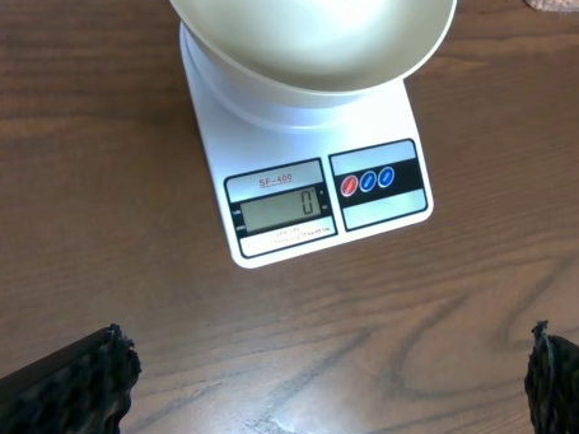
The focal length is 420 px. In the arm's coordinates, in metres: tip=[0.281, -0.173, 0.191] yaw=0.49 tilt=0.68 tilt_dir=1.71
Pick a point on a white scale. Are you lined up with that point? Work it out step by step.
White scale: pixel (322, 185)
Spot straight below the gripper: (256, 308)
Error right in the image ≈ 0.039 m
Error up in the image ≈ 0.084 m
Image right, in the arm's axes = (cos(yaw), sin(yaw)) = (cos(0.49), sin(0.49)) = (0.882, 0.471)
Image up, in the arm's axes = (-sin(yaw), cos(yaw)) = (-0.471, 0.882)
Move = error right × image right + error up × image up = 0.039 × (0.882, 0.471) + 0.084 × (-0.471, 0.882) = (-0.005, 0.092) m
New position = tip + move = (0.281, -0.173) + (-0.005, 0.092) = (0.276, -0.081) m
Distance to move = √((-0.005)² + 0.092²) = 0.092 m
Lined up (within 0.02 m)? 0.092 ≥ 0.02, so no
